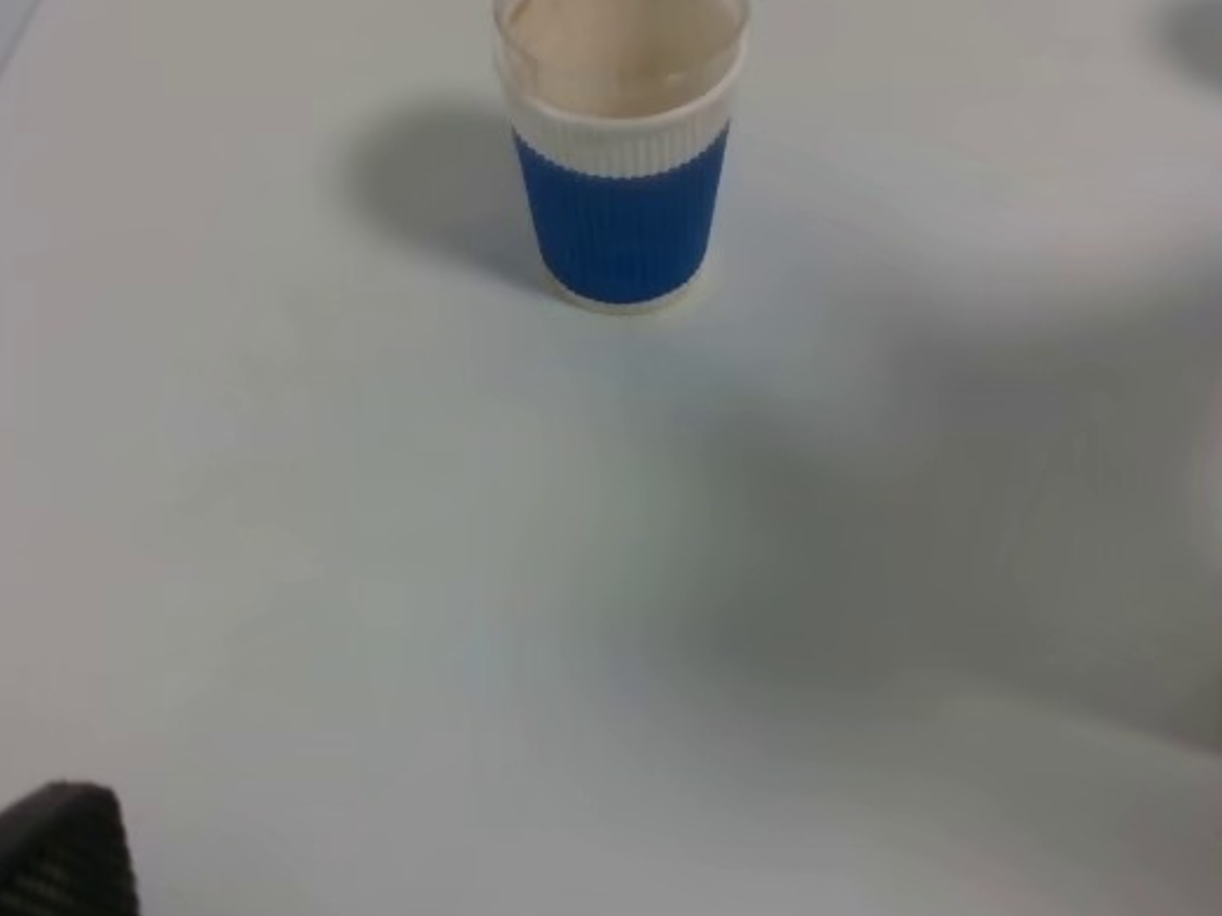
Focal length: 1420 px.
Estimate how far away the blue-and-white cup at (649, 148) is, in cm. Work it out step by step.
True size ≈ 5.9 cm
Edge pixels: (517, 148), (725, 148)
Size in the image = 725 - 517 = 208 px
Depth = focal length * true size / size in the image = 1420 * 5.9 / 208 = 40.3 cm
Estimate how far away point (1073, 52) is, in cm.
54.2
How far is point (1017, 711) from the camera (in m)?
0.360
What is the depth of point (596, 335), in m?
0.447
